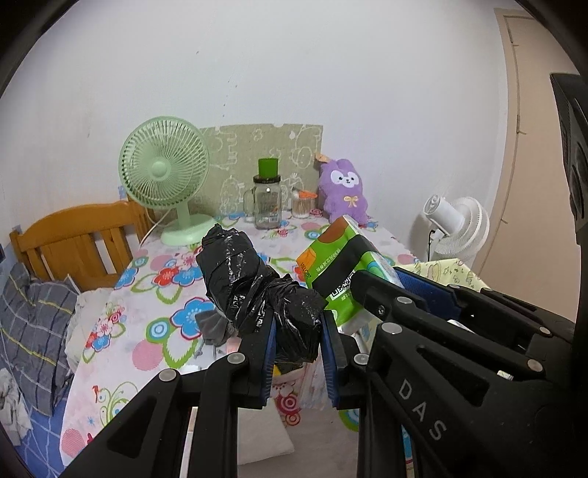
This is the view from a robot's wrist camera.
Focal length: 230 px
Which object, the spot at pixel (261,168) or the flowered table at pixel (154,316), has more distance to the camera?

spot at pixel (261,168)

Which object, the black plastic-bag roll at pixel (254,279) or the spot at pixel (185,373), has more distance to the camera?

spot at pixel (185,373)

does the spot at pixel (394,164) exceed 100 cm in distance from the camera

no

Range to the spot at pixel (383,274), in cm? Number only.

11.9

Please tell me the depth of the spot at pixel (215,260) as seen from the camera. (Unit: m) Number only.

0.134

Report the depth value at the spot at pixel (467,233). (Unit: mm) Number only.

641

